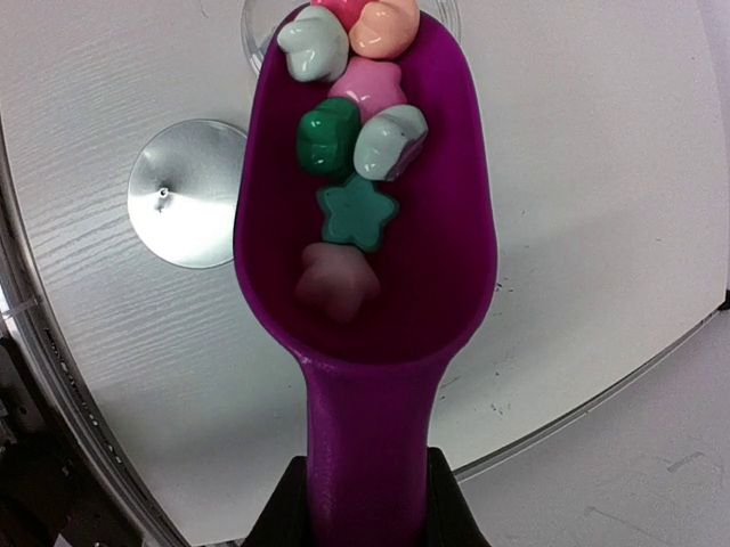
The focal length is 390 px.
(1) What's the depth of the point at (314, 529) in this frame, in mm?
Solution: 65 millimetres
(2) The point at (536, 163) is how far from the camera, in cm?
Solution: 26.0 centimetres
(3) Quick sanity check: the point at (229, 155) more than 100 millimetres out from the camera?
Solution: yes
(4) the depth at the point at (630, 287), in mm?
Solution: 314 millimetres
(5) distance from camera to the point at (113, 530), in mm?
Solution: 232 millimetres
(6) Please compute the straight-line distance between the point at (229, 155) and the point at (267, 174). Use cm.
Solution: 13.5 centimetres
